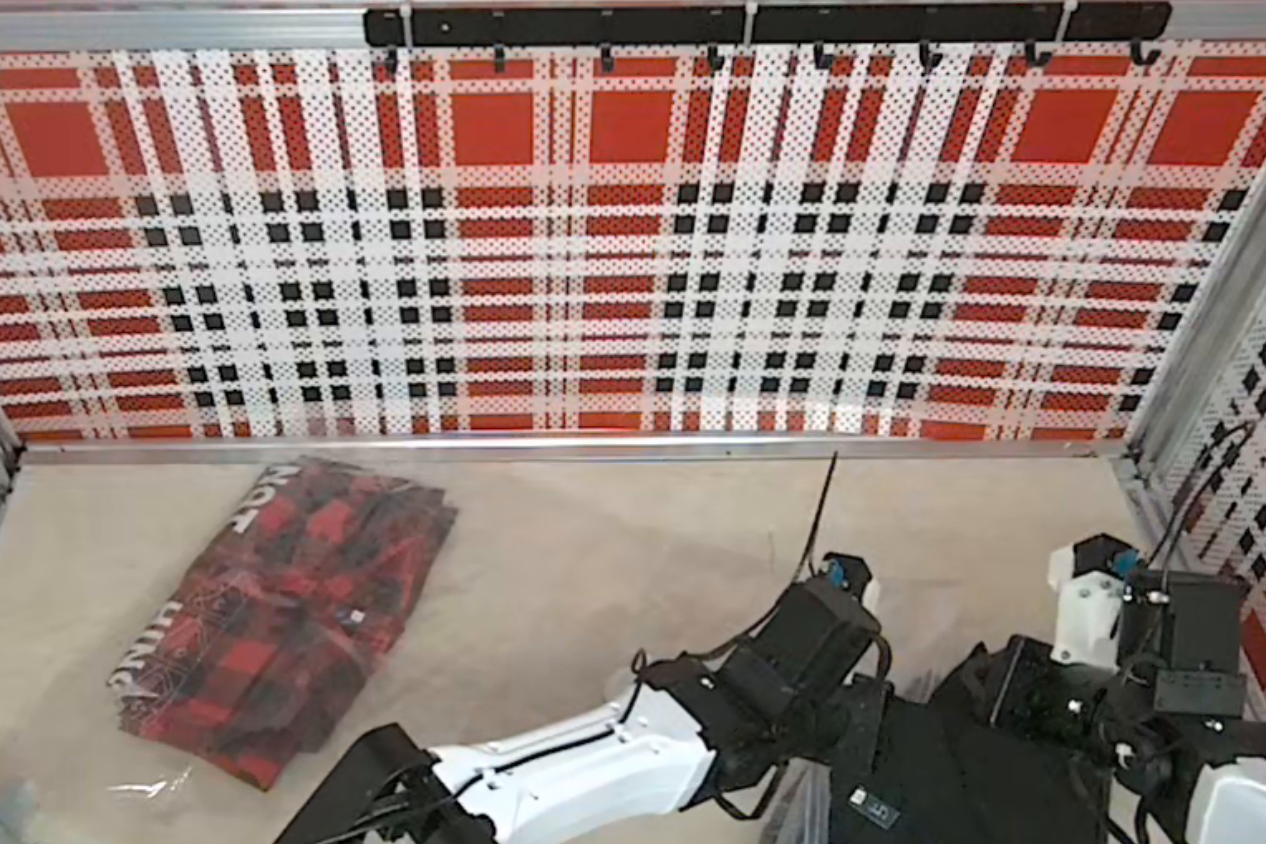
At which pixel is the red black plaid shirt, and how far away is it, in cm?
(252, 652), 103.9 cm
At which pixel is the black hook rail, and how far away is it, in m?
(1041, 29), 0.904 m
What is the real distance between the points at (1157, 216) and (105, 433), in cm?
103.8
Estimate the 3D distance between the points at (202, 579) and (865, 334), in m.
0.681
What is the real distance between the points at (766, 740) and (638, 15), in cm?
54.1
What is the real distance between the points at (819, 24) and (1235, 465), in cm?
60.1
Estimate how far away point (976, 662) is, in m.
0.900
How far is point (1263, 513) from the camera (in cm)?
110.5
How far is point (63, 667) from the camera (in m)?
1.065
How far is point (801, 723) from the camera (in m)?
0.786
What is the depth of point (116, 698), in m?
1.021
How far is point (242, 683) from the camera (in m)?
1.014
